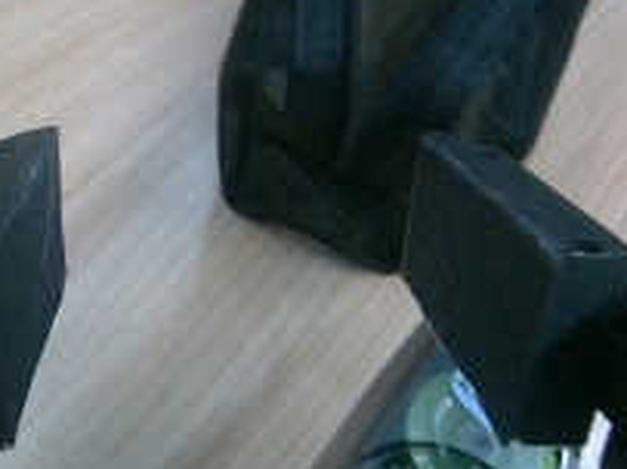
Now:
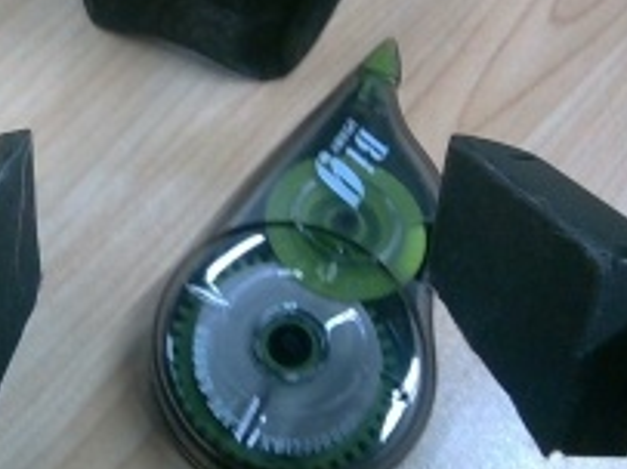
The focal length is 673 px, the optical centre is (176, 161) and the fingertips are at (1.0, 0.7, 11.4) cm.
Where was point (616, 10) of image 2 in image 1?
out of view
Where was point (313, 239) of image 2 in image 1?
[453, 462]
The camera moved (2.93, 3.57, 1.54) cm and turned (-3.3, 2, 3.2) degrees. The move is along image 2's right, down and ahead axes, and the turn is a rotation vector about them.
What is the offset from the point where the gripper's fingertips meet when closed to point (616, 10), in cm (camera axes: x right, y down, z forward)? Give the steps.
Match in image 1: out of view, so can't triangulate
Estimated depth ≈ 18.0 cm
Right of the camera = (x - centre x) × depth / focal length = (616 - 176) × 18.0 / 673 = 11.8 cm
Down from the camera = (y - centre y) × depth / focal length = (10 - 161) × 18.0 / 673 = -4.0 cm
Offset = (right, down, depth) - fingertips = (11.8, -4.0, 18.0) - (1.0, 0.7, 11.4) = (10.8, -4.7, 6.6) cm
Would closing now pinch that exact spot? no
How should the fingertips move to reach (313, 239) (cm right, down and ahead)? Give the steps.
Match in image 1: (453, 462)
Lens distortion: small
Without the rotation = (453, 462) rotated by (3.3, -2, -3.2) degrees = (435, 398)
Shift in y = 398 - 239 = 159 px
Pixels from centre = 398 - 161 = 237 px
Depth = (focal length × move down - pixels from centre × move ahead) / shift = (673 × 3.57 - 237 × 1.54) / 159 = (2402.61 - 364.98) / 159 = 2037.63 / 159 = 12.8 cm
Right of the camera = (x - centre x) × depth / focal length = (313 - 176) × 12.8 / 673 = 2.6 cm
Down from the camera = (y - centre y) × depth / focal length = (239 - 161) × 12.8 / 673 = 1.5 cm
Offset = (right, down, depth) - fingertips = (2.6, 1.5, 12.8) - (1.0, 0.7, 11.4) = (1.6, 0.8, 1.4) cm
Would closing now pinch that exact spot? maybe
